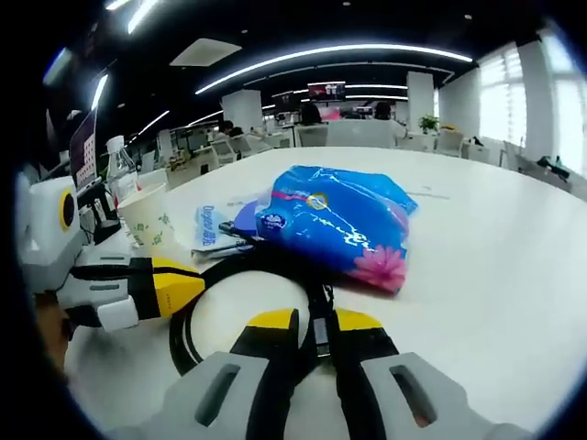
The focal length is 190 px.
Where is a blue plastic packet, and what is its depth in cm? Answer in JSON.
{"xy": [343, 217], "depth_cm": 14.9}
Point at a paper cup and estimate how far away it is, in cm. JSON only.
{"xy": [145, 225], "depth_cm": 16.1}
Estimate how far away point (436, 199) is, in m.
0.286
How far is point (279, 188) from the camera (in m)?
0.175
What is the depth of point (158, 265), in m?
0.119
